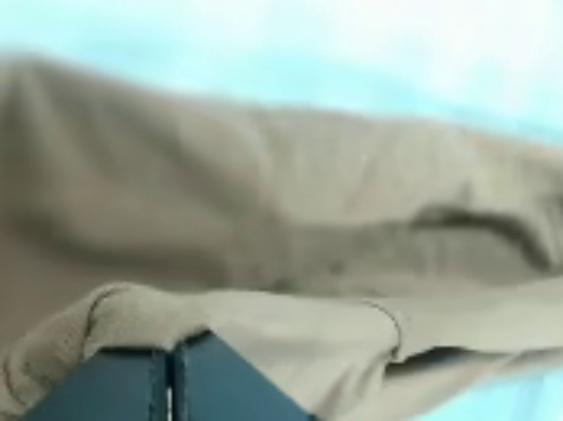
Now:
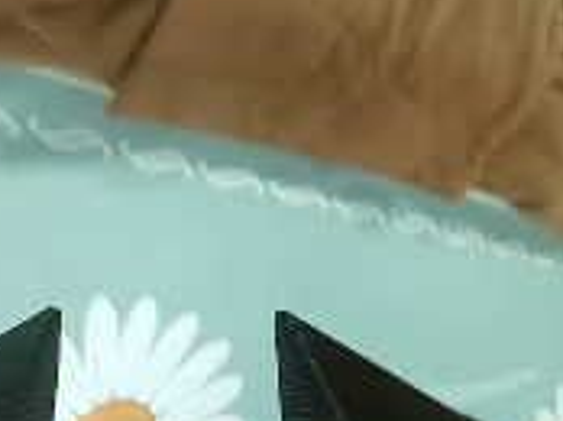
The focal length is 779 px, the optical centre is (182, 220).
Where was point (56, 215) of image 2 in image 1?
out of view
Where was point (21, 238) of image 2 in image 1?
out of view
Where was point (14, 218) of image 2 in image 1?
out of view
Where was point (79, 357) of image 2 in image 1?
out of view
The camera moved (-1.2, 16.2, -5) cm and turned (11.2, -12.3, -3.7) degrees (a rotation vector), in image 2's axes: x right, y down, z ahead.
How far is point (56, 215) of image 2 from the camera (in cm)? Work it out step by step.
Match in image 1: out of view, so can't triangulate
Depth ~ 27.4 cm
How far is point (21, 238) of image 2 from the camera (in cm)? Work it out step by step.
Match in image 1: out of view, so can't triangulate
Depth ~ 26.9 cm
